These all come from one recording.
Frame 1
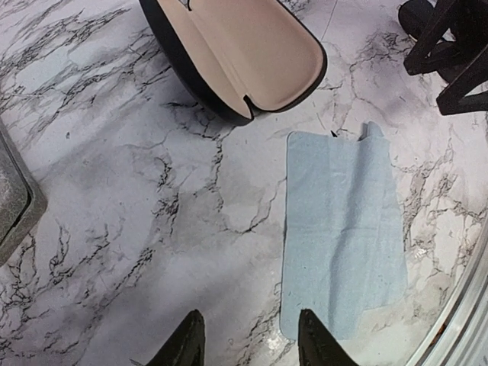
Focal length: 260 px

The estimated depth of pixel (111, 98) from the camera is 6.2 inches.
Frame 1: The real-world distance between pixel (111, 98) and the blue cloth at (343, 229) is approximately 7.2 inches.
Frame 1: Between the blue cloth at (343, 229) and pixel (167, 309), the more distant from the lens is the blue cloth at (343, 229).
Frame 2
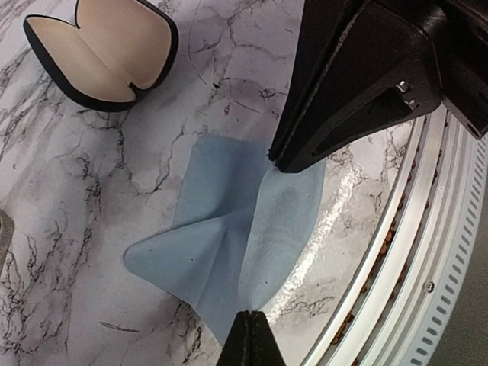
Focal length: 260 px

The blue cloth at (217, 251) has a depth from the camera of 6.2 inches.
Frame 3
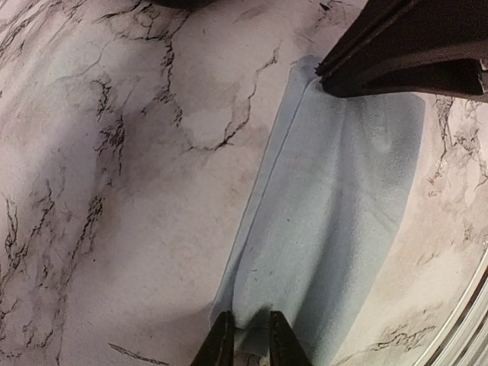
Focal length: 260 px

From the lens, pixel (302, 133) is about 4.0 inches away.
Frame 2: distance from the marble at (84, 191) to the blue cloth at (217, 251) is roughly 4.2 inches
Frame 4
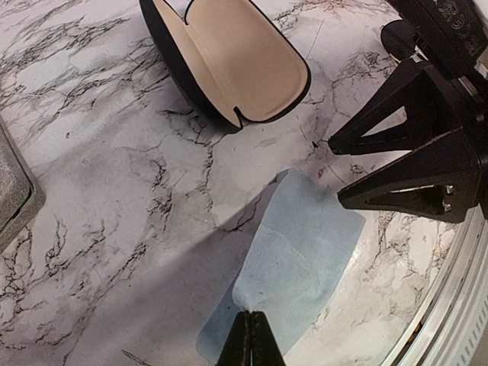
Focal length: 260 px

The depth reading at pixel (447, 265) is 7.6 inches.
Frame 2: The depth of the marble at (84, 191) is 6.4 inches.
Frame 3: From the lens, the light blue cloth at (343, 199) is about 3.9 inches away.
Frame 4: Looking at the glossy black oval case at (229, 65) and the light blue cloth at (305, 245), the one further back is the glossy black oval case.
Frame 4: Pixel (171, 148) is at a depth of 6.6 inches.
